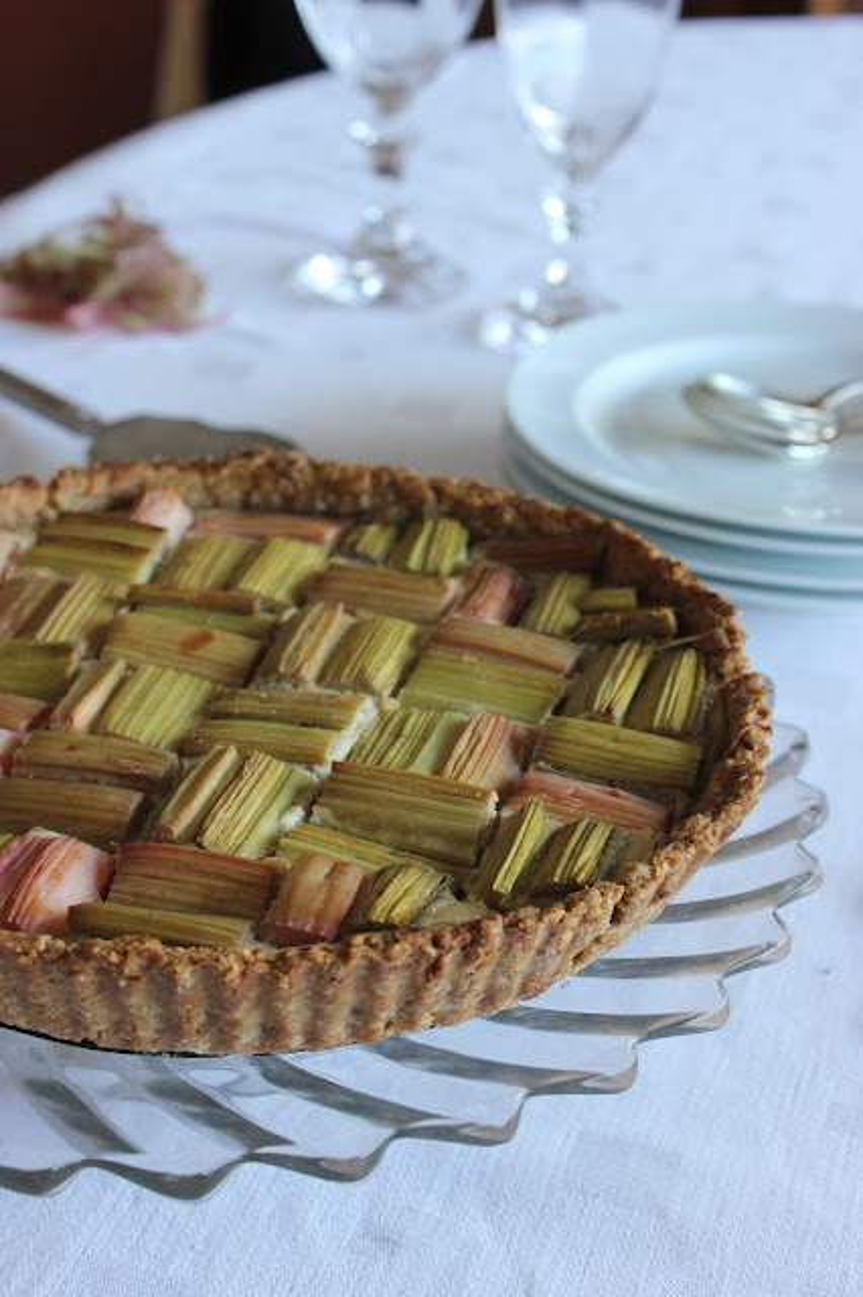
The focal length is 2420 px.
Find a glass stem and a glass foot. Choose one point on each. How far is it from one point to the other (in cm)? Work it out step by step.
Glass stem: at (387, 171), depth ≈ 99.0 cm
Glass foot: at (377, 276), depth ≈ 96.4 cm
Offset across the image ≈ 4.7 cm
Depth offset = 99.0 − 96.4 = 2.6 cm
Straight-line distance = √(offset across the image² + depth offset²) = √(4.7² + 2.6²) = 5.4 cm
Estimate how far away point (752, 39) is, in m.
1.232
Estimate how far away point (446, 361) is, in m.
0.920
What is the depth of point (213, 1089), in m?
0.635
